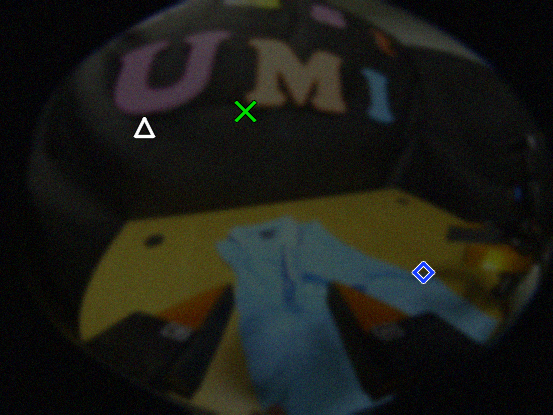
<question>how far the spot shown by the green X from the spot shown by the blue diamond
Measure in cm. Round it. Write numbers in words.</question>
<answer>fifty-eight centimetres</answer>
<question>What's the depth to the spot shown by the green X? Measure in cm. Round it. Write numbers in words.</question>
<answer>forty-two centimetres</answer>
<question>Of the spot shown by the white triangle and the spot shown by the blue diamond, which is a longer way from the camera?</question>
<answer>the spot shown by the white triangle</answer>
